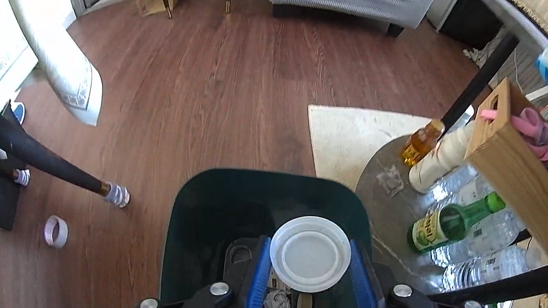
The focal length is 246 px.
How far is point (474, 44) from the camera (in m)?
1.21
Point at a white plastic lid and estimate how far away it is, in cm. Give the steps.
Location: (310, 254)
Endpoints: (280, 226), (339, 279)
Apparent size = sqrt((339 - 280)^2 + (279 - 226)^2) = 79 px
Real size: about 4.1 cm
Distance from the camera = focal length * real size / apparent size = 246 * 4.1 / 79 = 12.8 cm
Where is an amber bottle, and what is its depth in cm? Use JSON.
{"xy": [421, 143], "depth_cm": 43.7}
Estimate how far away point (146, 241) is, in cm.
45.5
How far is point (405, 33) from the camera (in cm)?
106.5
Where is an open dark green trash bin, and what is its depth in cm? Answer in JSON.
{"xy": [192, 232], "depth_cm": 29.1}
